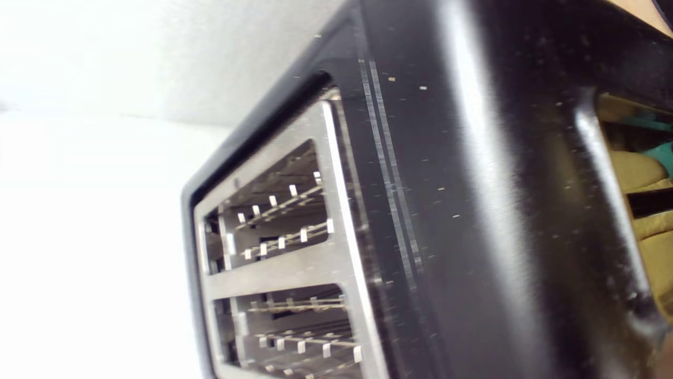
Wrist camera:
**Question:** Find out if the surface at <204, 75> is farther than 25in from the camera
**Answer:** no

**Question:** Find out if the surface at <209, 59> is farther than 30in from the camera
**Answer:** no

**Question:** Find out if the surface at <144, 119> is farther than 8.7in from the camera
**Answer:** yes

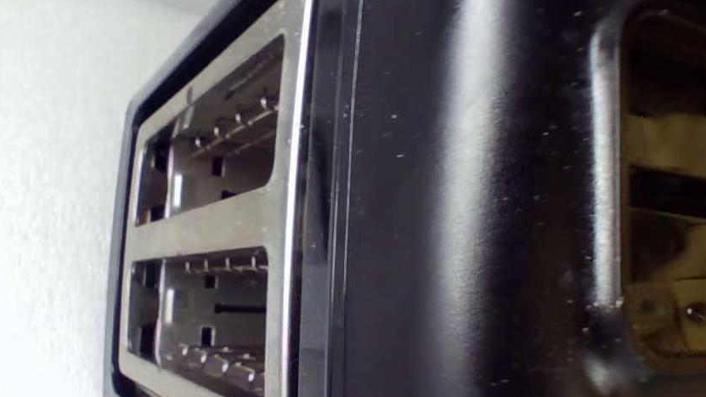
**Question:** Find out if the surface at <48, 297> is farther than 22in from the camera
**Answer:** no

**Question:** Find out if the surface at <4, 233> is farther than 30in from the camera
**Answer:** no

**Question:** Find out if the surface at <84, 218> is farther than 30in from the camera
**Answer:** no

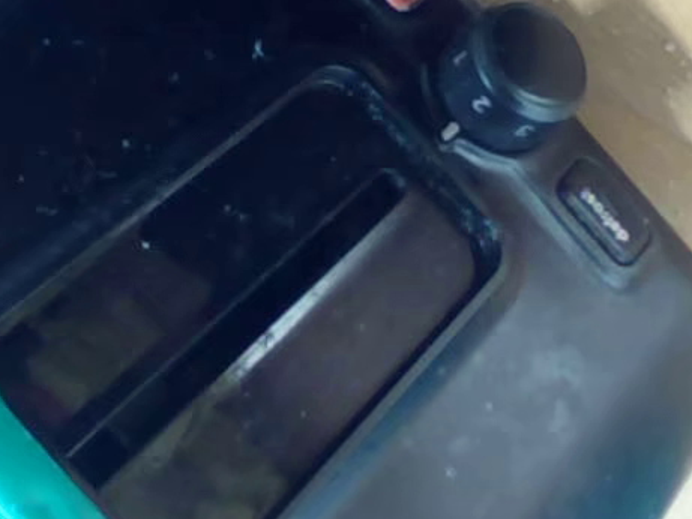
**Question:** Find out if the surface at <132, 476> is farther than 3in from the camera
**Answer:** yes

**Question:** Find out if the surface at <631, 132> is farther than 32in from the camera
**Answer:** no

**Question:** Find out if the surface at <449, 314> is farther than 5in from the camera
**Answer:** yes

